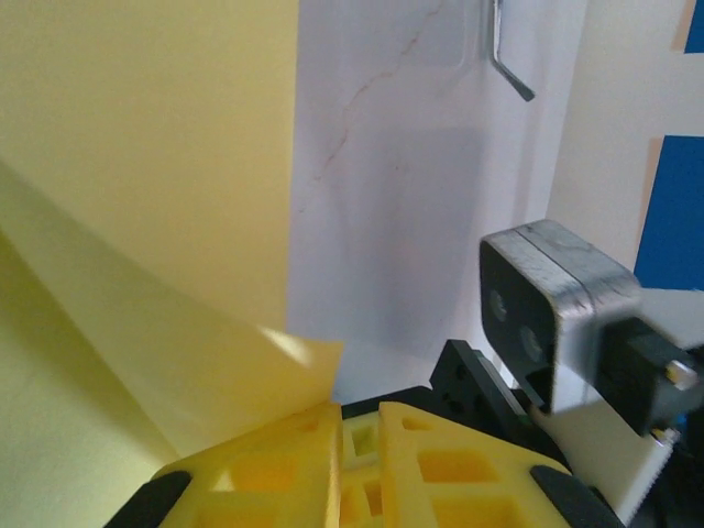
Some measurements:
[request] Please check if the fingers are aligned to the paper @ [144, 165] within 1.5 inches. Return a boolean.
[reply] false
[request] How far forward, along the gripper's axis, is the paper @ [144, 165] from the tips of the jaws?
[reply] 0.6 inches ahead.
